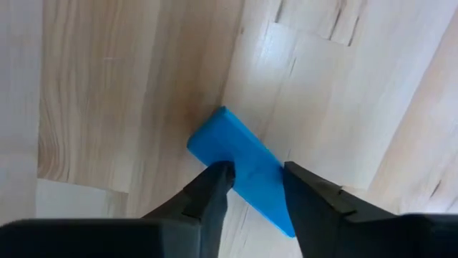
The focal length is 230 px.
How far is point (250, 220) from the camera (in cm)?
12.0
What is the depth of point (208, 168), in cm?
9.5
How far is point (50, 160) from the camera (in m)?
0.10
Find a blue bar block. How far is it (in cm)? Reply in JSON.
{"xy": [223, 140], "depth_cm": 9.3}
